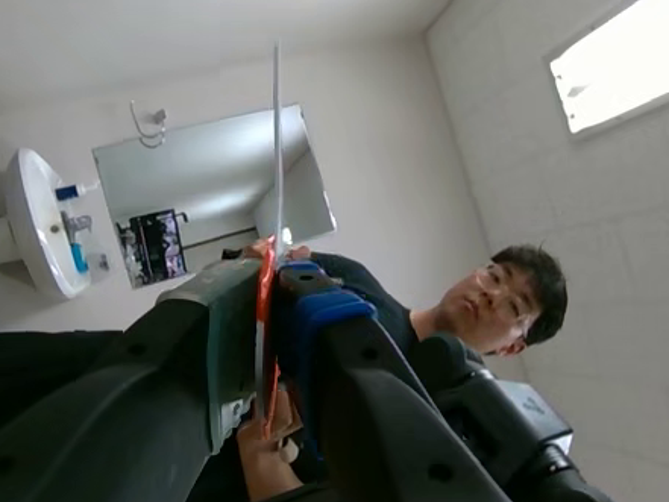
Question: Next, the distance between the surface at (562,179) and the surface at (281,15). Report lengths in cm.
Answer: ~114.3 centimeters

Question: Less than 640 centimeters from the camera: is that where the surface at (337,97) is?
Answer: yep

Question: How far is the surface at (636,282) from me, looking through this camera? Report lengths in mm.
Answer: ~1829 millimeters

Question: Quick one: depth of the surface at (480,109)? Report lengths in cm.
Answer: ~239.2 centimeters

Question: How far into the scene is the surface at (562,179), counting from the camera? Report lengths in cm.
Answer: ~204.2 centimeters

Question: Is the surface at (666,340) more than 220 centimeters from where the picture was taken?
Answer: nope

